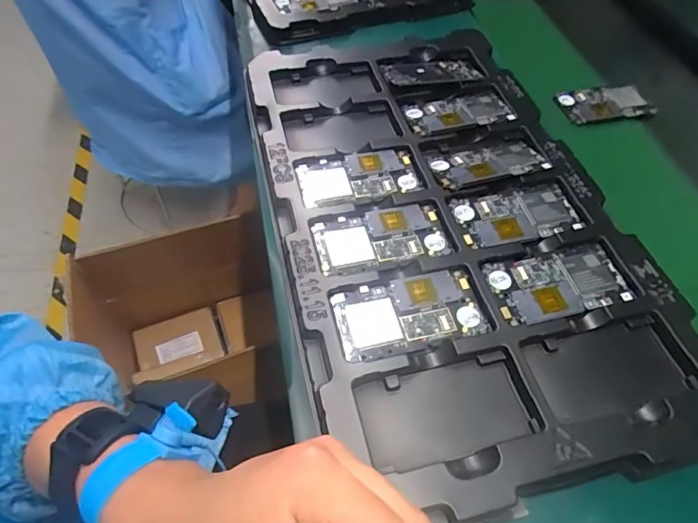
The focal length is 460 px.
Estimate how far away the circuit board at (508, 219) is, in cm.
46.4
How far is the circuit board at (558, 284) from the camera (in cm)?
41.7
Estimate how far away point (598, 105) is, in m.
0.60
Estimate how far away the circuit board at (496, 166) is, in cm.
50.1
